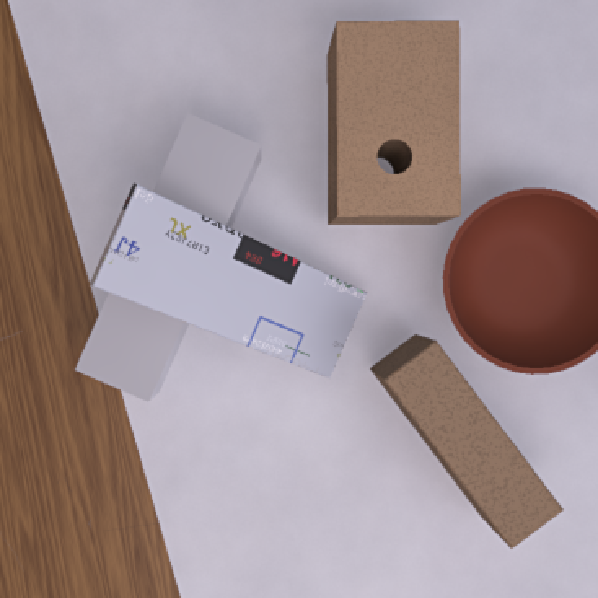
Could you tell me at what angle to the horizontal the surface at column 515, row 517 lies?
approximately 0°
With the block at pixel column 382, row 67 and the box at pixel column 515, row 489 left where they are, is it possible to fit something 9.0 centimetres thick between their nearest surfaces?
nope
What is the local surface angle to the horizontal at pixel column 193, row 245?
approximately 26°
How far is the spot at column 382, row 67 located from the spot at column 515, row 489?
approximately 20.4 centimetres
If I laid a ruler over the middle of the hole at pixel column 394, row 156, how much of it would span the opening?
approximately 1.6 centimetres
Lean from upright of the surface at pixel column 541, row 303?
approximately 90°
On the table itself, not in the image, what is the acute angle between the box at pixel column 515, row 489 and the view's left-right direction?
approximately 53°
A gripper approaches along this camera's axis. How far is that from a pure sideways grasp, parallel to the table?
approximately 87°
